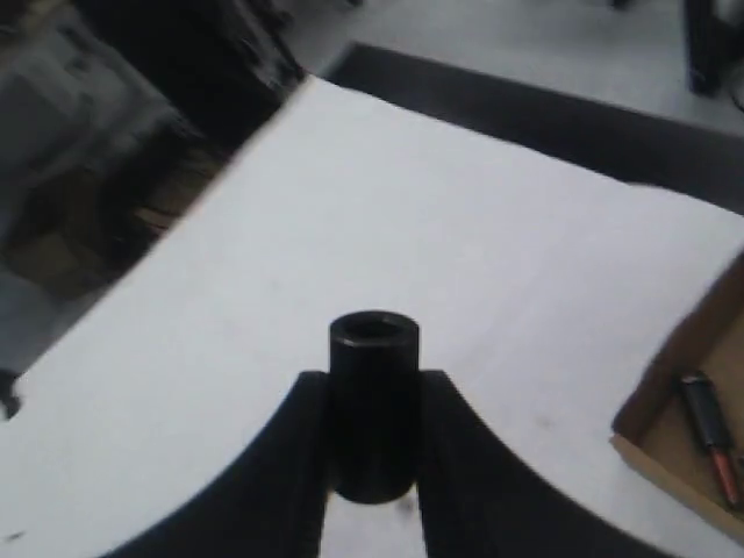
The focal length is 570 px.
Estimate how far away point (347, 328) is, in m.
0.110
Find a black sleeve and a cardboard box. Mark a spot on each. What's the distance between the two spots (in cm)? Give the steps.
Black sleeve: at (372, 350), depth ≈ 10.2 cm
Cardboard box: at (665, 440), depth ≈ 31.7 cm
Gap across the image ≈ 18.3 cm
Depth gap = 31.7 - 10.2 = 21.5 cm
Total distance = √(gap across the image² + depth gap²) = √(18.3² + 21.5²) = 28.2 cm
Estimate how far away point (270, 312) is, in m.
0.496
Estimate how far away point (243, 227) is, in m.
0.574
